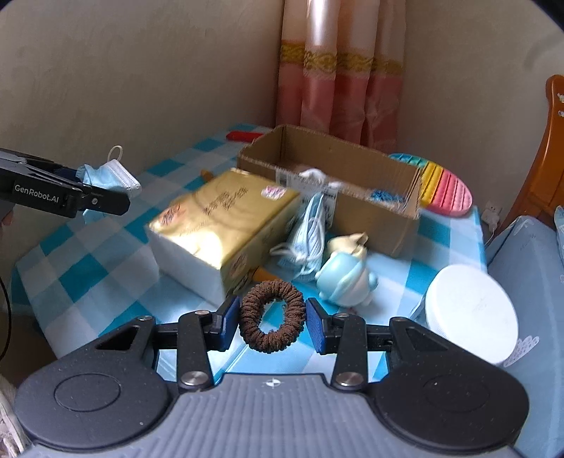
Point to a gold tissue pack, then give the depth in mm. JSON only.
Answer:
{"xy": [215, 218], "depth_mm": 224}

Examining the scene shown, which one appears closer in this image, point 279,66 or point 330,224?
point 330,224

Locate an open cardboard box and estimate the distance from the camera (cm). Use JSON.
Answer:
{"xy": [353, 183], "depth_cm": 38.5}

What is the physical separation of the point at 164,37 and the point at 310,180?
341mm

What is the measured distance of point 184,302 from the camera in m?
0.23

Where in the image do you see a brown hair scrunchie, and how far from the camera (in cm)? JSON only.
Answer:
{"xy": [272, 315], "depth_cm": 22.5}

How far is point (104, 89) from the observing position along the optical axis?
269 mm

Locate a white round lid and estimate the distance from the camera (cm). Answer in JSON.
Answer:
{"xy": [469, 314], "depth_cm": 15.1}

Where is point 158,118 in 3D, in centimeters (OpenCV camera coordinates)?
(-19.8, -20.9, 38.3)

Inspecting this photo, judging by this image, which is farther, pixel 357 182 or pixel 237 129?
pixel 237 129

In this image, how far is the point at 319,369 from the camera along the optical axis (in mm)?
190

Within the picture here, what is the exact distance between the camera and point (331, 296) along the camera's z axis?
0.22 metres

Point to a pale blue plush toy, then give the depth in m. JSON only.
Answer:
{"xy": [347, 278], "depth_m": 0.209}

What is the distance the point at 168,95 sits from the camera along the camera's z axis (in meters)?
0.38

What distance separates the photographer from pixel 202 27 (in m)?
0.34

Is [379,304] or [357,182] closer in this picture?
[379,304]

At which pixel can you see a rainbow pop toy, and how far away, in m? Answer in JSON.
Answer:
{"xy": [448, 187], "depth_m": 0.411}

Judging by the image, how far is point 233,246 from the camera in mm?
203

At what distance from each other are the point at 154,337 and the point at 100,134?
0.36 metres

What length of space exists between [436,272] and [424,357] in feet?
0.84

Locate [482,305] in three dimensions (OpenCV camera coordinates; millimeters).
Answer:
(164, 51, 155)

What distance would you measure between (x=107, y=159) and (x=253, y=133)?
28.9 centimetres

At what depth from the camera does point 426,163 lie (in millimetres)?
474
